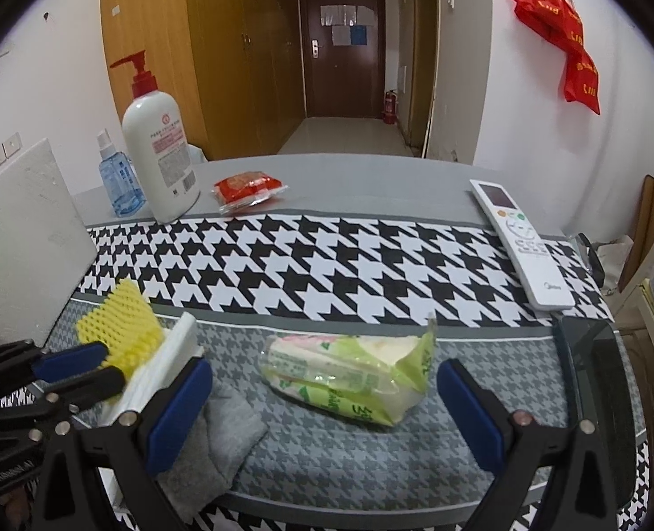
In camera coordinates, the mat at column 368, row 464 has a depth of 109 millimeters.
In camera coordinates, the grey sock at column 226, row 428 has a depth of 111 millimeters.
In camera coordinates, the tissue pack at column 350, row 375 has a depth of 115 millimeters.
